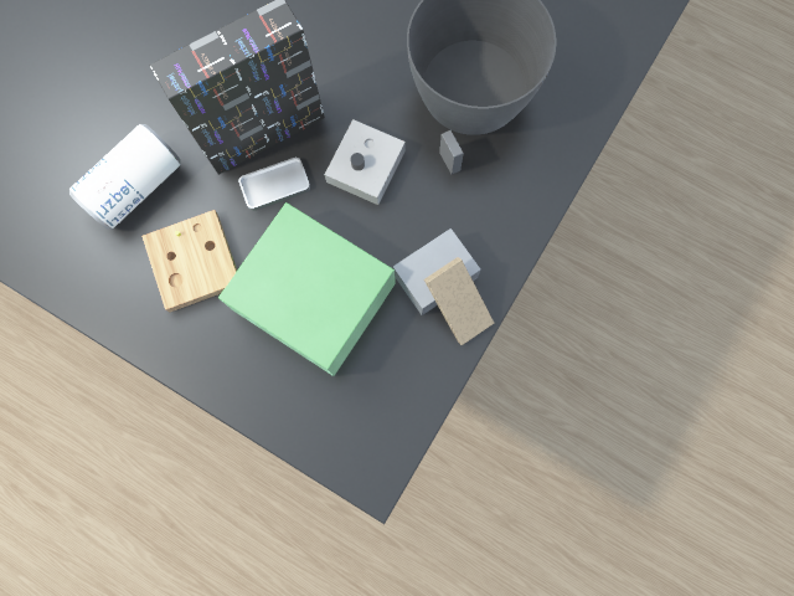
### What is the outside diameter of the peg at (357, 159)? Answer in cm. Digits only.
1.7

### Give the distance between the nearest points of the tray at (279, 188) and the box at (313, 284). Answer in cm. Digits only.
3.0

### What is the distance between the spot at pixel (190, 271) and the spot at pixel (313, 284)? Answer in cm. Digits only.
16.6

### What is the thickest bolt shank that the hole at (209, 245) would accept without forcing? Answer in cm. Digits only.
1.3

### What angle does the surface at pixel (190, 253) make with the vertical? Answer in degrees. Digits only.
90

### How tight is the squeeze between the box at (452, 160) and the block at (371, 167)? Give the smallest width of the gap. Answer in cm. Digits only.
4.3

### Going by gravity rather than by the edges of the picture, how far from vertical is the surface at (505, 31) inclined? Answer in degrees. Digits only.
13

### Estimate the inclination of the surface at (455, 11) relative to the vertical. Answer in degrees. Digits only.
11

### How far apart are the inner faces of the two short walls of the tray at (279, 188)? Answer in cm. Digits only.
7.7

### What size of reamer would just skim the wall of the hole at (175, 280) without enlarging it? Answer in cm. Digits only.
1.8

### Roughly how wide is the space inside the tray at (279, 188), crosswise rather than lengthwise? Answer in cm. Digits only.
4.1

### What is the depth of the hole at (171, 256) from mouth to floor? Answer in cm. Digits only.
1.2

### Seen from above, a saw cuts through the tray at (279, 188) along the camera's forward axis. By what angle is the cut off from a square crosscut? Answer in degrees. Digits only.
20

